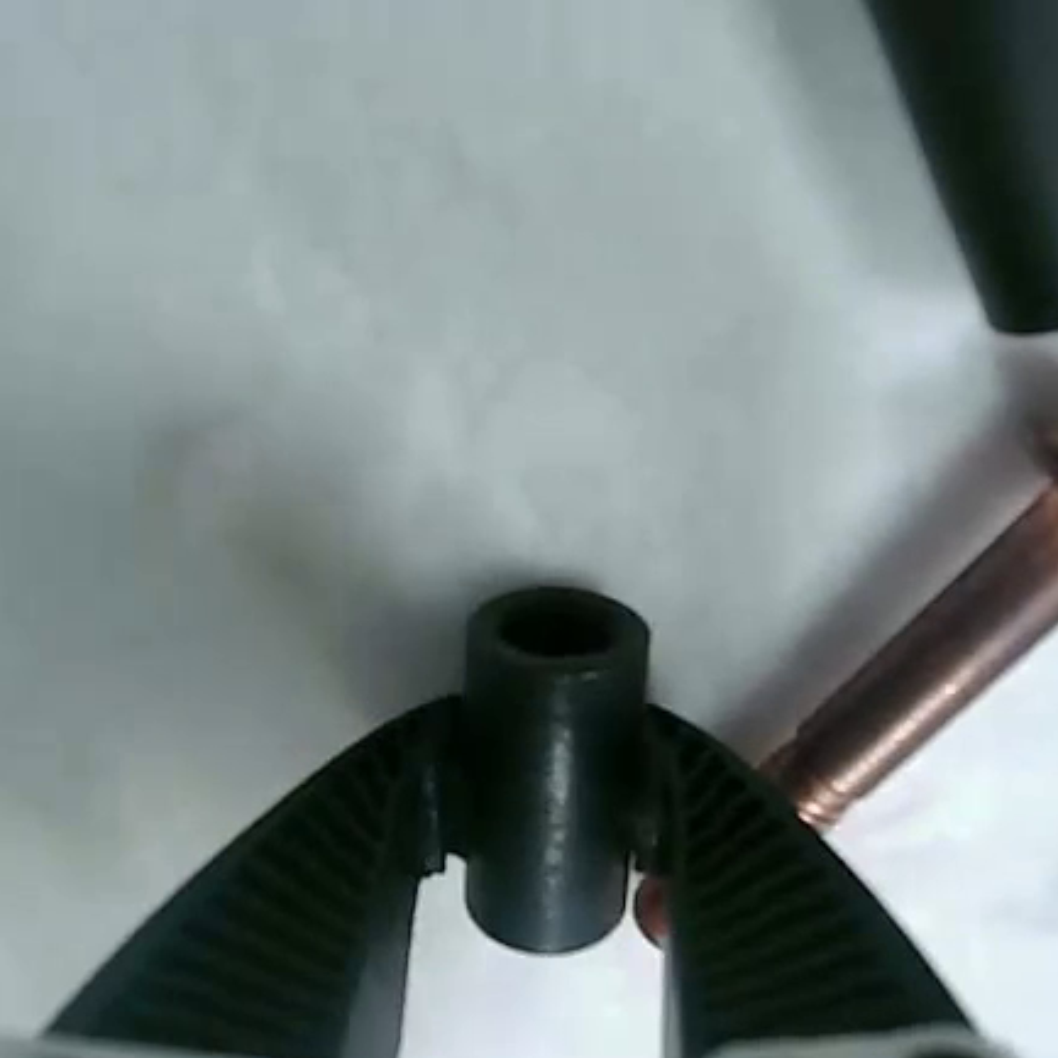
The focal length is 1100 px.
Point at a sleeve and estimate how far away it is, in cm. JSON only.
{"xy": [553, 709], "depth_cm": 12.1}
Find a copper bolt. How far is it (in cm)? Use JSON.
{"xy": [1005, 624], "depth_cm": 12.8}
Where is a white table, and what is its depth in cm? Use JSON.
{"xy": [150, 367], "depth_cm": 13.6}
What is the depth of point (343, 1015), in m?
0.086
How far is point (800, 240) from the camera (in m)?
0.124
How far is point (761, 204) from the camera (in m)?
0.122
